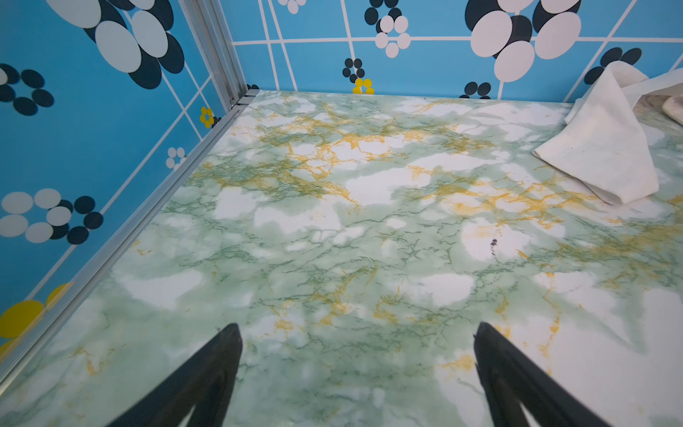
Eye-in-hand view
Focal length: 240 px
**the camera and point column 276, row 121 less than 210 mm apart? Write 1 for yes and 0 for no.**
0

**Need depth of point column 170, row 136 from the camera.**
about 342 mm

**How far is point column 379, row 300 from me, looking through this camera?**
about 181 mm

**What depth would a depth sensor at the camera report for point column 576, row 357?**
about 154 mm

